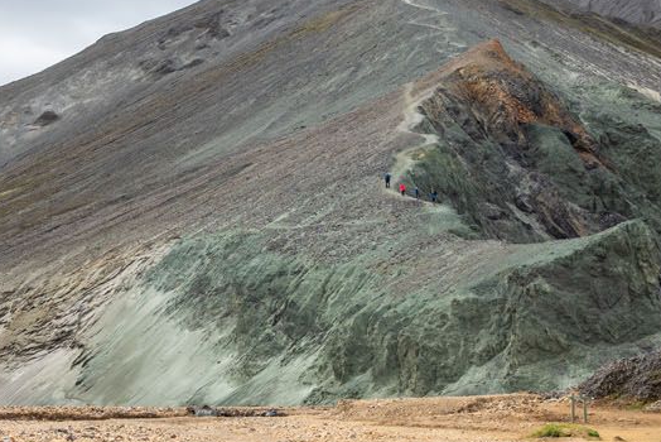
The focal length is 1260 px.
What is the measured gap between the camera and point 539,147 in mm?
56390

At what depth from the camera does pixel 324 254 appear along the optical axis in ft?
139

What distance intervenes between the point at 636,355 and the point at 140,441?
16225 millimetres

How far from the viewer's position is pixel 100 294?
4768cm

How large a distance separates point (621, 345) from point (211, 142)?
39.0 metres

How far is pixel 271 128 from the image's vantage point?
220ft

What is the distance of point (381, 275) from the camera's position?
39170 mm

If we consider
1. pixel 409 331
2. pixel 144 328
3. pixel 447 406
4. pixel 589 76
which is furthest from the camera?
pixel 589 76

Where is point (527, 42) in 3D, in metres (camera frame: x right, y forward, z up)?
(11.35, 74.51, 10.24)

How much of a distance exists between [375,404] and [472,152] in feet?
72.5

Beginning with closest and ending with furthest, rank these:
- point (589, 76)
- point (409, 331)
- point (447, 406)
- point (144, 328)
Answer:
point (447, 406) < point (409, 331) < point (144, 328) < point (589, 76)

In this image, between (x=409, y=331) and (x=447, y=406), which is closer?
(x=447, y=406)

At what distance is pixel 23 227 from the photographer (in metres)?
68.0

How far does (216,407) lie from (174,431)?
9.14 meters

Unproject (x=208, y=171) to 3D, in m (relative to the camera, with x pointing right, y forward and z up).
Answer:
(-5.96, 61.70, 2.42)

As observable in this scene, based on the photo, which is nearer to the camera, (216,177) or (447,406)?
(447,406)

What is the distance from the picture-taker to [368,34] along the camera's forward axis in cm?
7504

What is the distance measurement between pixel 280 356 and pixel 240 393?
2.27 metres

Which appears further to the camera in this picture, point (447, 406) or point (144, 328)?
point (144, 328)

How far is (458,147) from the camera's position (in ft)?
167

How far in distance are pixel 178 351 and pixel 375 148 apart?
1397 centimetres

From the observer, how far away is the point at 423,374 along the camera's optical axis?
3495cm

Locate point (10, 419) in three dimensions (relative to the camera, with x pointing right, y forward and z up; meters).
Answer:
(-7.67, 29.65, -4.75)
